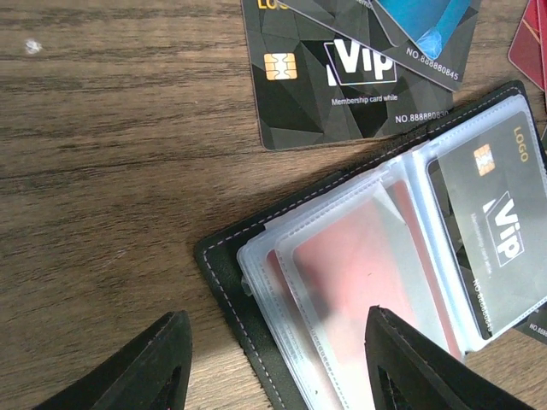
Seen through the front of a slide of this image, which side holds the black VIP card located at (487, 183), left or right?
a. left
b. right
Answer:
b
Is the black VIP card located at (487, 183) lost if only the left half of the frame is kept?
a. no
b. yes
Answer:
b
To push the red VIP card located at (525, 51) away from the gripper, which side of it should your hand go on, left or right, as seen from the camera?
a. right
b. left
Answer:
b
